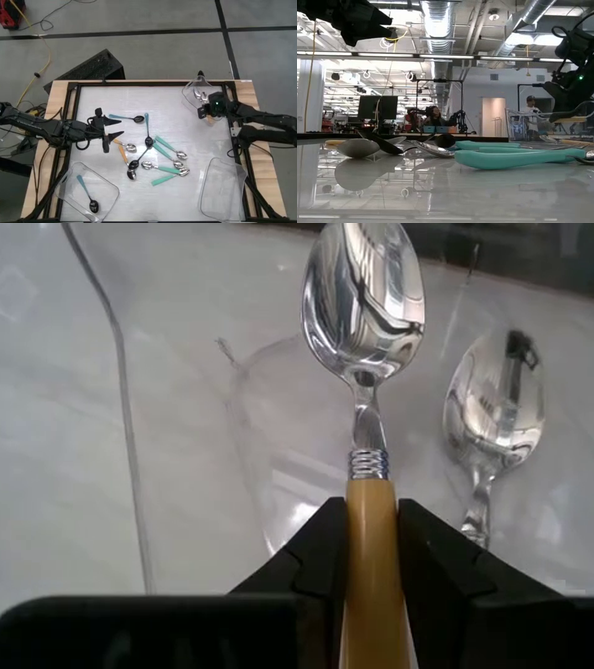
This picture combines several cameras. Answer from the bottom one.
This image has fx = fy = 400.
Prompt: please estimate depth for the orange-handled spoon at pixel (367, 385)
(Unit: inches)
Response: approximately 5.3 inches

Prompt: please estimate depth for the spot at (198, 579)
(Unit: inches)
Response: approximately 7.1 inches

Prompt: please estimate depth for the spot at (437, 426)
(Unit: inches)
Response: approximately 6.9 inches

Prompt: please estimate depth for the spot at (210, 304)
(Unit: inches)
Response: approximately 9.6 inches

Prompt: please estimate depth for the spot at (457, 267)
(Unit: inches)
Response: approximately 8.4 inches

Prompt: please estimate depth for the spot at (531, 494)
(Unit: inches)
Response: approximately 6.1 inches

Prompt: In terms of distance to the camera, which is greater: the spot at (447, 434) or the spot at (457, 275)?
Response: the spot at (457, 275)

